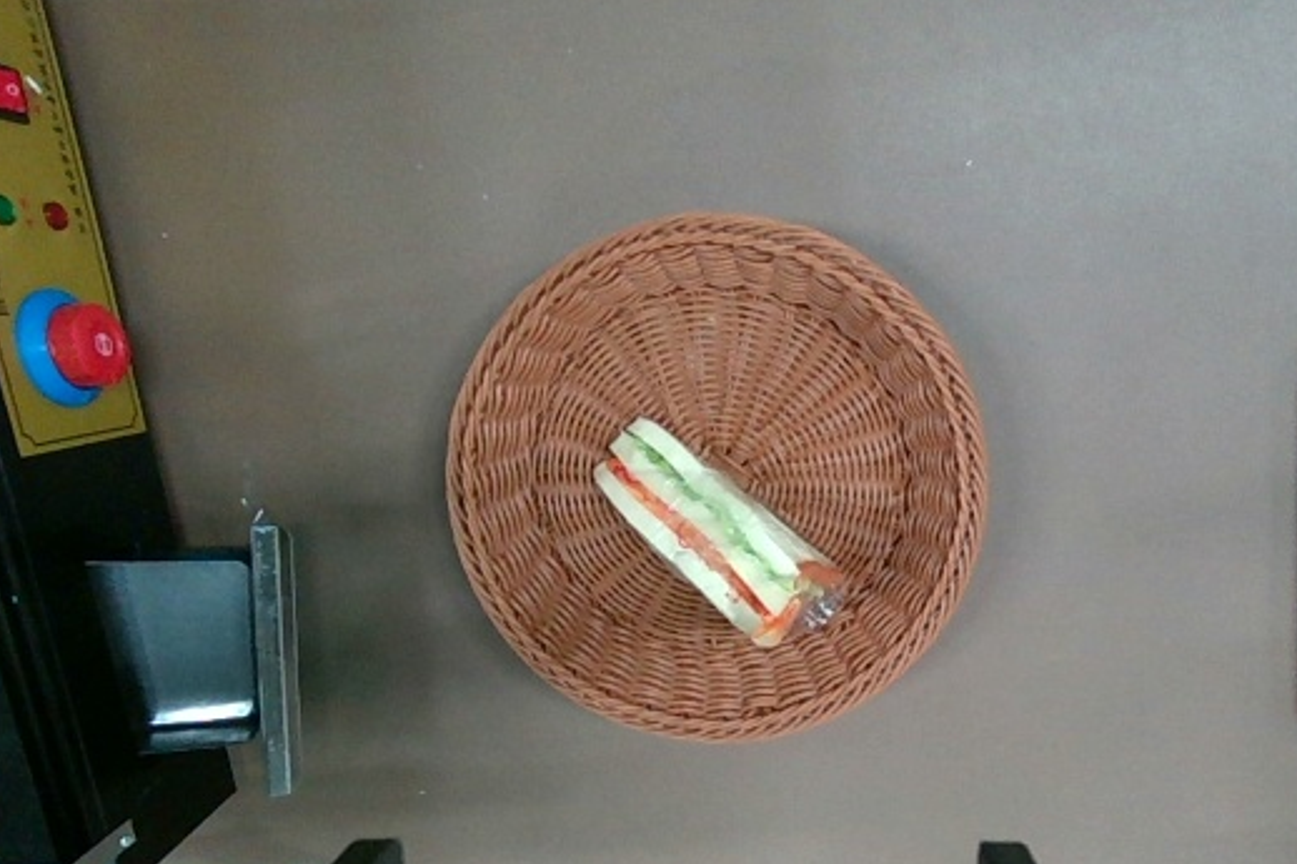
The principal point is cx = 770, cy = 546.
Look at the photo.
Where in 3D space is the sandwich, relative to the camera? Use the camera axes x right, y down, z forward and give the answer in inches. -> (-1.1, -0.3, 19.5)
